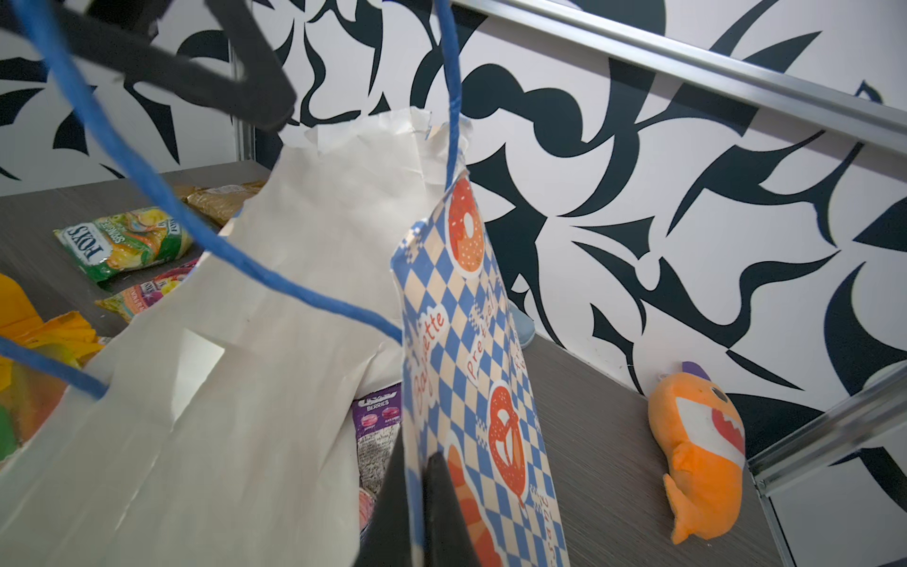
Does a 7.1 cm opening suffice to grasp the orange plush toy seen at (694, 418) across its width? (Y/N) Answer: N
